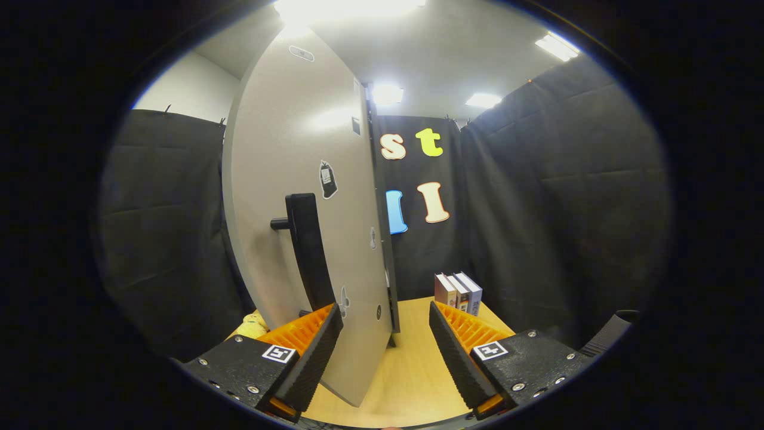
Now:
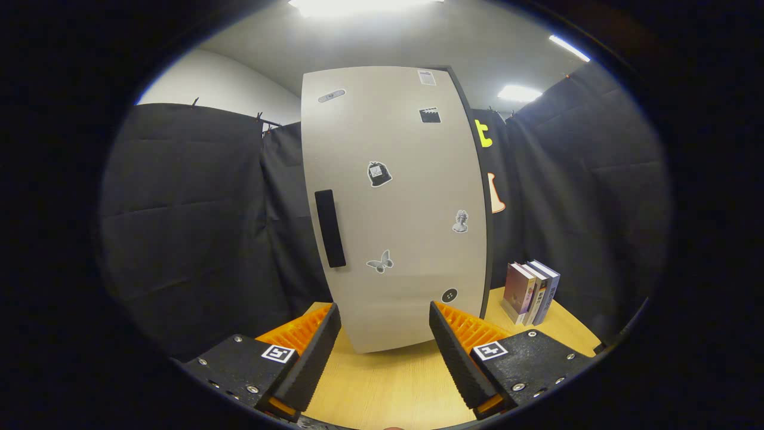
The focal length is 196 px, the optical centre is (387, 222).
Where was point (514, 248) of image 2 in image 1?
[457, 257]
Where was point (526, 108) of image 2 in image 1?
[481, 116]
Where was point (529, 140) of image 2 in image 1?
[480, 149]
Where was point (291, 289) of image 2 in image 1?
[243, 290]
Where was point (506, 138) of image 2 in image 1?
[458, 147]
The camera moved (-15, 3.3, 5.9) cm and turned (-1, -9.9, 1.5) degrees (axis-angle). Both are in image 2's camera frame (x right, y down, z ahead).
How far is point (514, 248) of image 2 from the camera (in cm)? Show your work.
Match in image 1: (457, 257)
Lens distortion: too large to triangulate
Depth ≈ 111.0 cm
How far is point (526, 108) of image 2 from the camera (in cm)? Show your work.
Match in image 1: (481, 116)
Lens distortion: too large to triangulate
Depth ≈ 84.0 cm
